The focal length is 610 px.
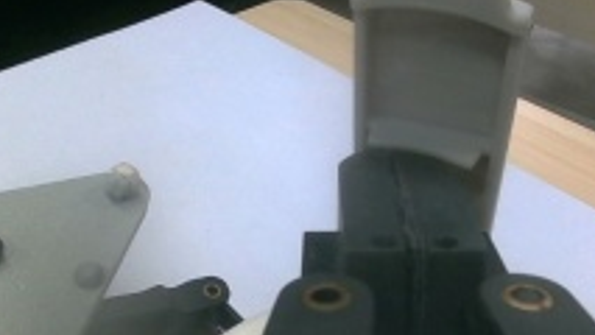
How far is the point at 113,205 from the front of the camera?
104mm

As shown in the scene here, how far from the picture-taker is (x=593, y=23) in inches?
52.35

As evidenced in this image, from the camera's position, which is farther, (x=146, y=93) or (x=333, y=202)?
(x=146, y=93)

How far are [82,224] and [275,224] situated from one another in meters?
0.22

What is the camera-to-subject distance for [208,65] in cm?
43.8

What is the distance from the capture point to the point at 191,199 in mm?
328

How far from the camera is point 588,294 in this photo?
276 mm

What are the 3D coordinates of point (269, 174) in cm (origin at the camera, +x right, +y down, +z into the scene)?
(-1.5, 0.4, 34.5)

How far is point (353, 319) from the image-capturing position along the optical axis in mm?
65

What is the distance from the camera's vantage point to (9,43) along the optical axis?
2.431ft

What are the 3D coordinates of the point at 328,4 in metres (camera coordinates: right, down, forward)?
(0.064, -0.329, 1.218)

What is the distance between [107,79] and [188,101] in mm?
66

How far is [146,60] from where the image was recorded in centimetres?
44.5

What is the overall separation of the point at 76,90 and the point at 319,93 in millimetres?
162

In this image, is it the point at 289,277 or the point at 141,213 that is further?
the point at 289,277

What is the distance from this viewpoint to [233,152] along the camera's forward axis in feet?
1.19

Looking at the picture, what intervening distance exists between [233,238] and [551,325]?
0.825 feet

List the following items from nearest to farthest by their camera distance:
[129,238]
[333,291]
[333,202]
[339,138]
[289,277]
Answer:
[333,291] < [129,238] < [289,277] < [333,202] < [339,138]

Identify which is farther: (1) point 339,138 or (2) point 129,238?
(1) point 339,138

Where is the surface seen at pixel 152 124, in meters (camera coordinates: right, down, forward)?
(-0.089, -0.027, 0.383)

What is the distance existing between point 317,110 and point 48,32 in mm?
516

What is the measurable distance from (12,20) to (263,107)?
1.555 ft

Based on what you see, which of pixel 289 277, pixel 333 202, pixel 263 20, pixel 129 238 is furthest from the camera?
pixel 263 20
